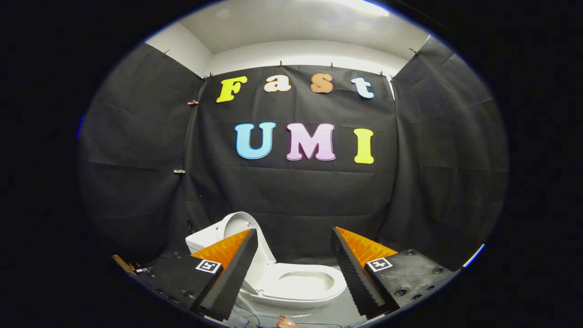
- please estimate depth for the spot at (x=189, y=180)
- 1025 mm.
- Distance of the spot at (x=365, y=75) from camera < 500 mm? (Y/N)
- N.
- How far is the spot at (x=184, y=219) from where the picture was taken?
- 974 mm.
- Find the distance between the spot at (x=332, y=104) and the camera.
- 1068 mm.
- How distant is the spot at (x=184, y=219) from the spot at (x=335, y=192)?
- 1288 mm.
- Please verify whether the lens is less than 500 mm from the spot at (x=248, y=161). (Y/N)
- N.
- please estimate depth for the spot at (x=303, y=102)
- 1084 mm.
